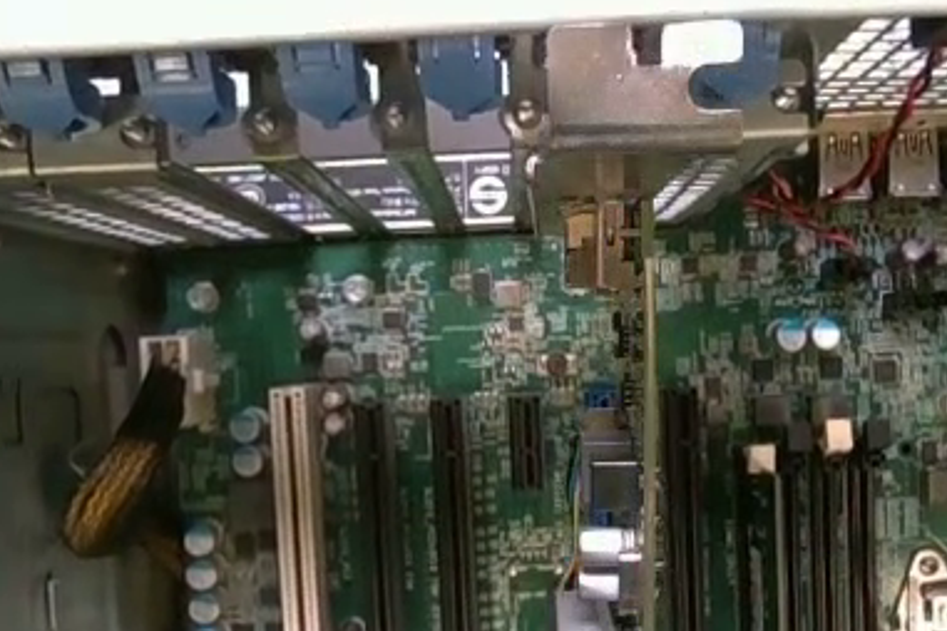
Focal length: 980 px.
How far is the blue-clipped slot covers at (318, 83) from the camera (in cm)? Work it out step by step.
Physical size ~ 1.2 cm
Opposite edges: (283, 92), (366, 73)
Size in pixels = sqrt((366 - 283)**2 + (92 - 73)**2) = 85 px
Depth = focal length * physical size / size in pixels = 980 * 1.2 / 85 = 13.8 cm
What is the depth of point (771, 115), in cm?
15.2
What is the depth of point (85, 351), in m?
0.23
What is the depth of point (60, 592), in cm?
21.3
